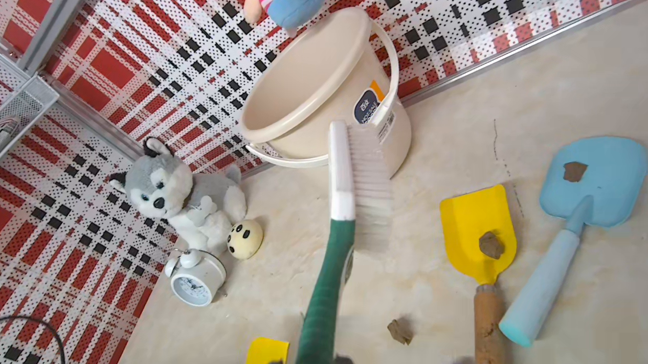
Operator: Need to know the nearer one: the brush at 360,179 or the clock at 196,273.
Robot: the brush
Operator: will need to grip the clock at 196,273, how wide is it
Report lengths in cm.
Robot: around 9.4 cm
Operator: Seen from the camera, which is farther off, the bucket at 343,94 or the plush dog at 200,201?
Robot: the plush dog
